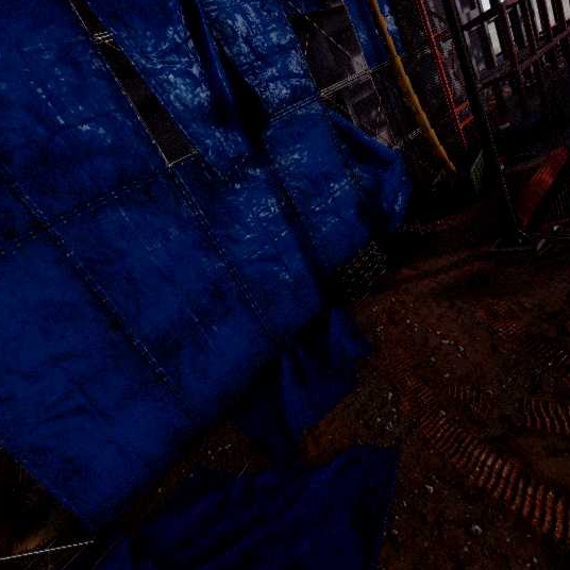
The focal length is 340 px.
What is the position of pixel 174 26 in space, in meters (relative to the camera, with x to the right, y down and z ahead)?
(-3.54, -8.31, 10.77)

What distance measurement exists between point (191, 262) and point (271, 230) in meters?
3.55

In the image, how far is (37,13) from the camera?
8866 mm

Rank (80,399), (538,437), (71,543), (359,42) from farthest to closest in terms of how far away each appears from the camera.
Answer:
(359,42) → (71,543) → (80,399) → (538,437)

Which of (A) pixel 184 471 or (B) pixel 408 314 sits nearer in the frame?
(A) pixel 184 471

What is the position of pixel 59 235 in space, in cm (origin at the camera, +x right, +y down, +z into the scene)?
(-619, -136, 914)

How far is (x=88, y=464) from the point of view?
9556 mm

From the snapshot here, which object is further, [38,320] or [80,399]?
[80,399]

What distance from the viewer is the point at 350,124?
15510 mm

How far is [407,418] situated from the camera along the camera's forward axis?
835 cm

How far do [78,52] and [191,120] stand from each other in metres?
3.44

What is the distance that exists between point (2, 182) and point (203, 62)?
7.27m

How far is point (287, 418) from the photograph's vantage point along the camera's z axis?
984 cm

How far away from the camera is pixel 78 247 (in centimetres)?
941

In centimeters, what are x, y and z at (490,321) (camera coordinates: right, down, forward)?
(581, 103, 980)

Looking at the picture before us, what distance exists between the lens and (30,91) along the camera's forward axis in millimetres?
8768

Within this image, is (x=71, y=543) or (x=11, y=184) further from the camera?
(x=71, y=543)

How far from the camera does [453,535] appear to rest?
5971 mm

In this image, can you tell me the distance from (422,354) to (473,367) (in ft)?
4.79

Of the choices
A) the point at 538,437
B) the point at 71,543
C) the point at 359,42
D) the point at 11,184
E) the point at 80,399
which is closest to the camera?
the point at 538,437

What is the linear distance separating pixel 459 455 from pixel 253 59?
14247 millimetres

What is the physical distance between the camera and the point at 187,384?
11.3 metres

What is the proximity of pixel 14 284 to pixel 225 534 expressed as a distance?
8.06 meters
